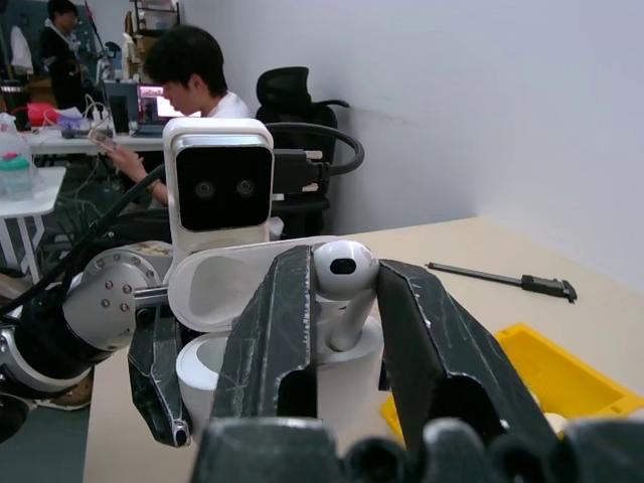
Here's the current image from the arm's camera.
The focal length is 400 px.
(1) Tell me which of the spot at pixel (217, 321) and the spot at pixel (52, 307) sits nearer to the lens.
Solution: The spot at pixel (217, 321)
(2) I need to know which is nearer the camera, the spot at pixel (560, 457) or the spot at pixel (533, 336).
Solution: The spot at pixel (560, 457)
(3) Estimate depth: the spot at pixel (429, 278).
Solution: About 8.1 cm
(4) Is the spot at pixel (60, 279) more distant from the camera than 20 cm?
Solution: Yes
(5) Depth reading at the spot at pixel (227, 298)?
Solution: About 13.5 cm
